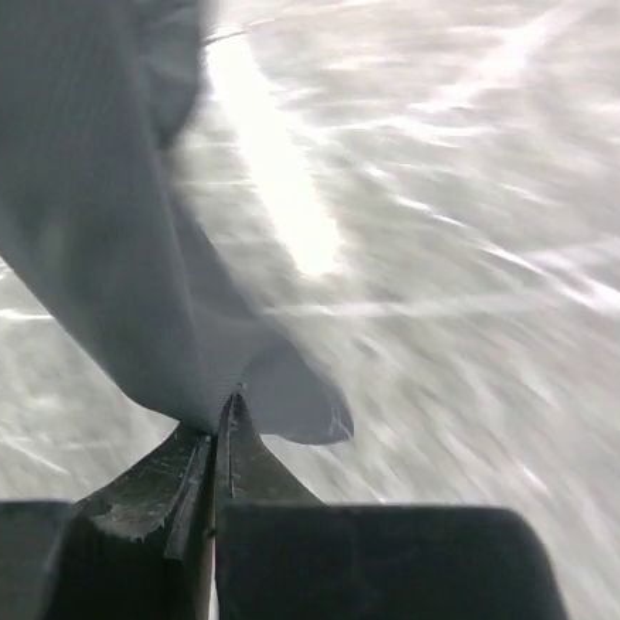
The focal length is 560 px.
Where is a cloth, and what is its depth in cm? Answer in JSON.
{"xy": [33, 109], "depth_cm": 32.9}
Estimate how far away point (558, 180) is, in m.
0.301
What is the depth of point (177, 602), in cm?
5.9
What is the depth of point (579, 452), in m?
0.289
